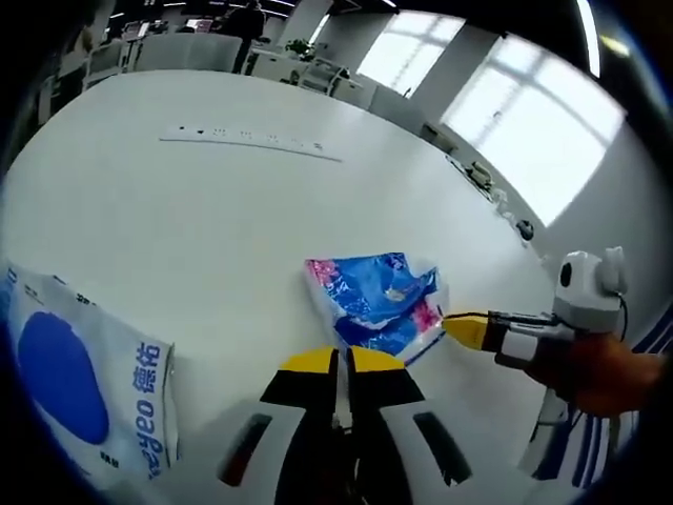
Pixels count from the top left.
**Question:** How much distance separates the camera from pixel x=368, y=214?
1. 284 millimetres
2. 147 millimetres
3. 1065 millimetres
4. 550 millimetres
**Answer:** 1

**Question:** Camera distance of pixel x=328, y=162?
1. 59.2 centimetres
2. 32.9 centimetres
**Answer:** 2

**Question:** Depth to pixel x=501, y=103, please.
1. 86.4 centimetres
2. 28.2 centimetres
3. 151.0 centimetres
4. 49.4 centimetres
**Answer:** 3

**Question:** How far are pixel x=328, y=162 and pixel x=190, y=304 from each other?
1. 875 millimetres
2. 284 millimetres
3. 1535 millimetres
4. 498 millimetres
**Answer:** 2

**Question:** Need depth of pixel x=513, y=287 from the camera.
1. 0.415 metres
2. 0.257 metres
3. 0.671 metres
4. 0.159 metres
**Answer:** 1

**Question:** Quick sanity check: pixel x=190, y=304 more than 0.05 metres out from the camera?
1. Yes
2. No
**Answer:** 1

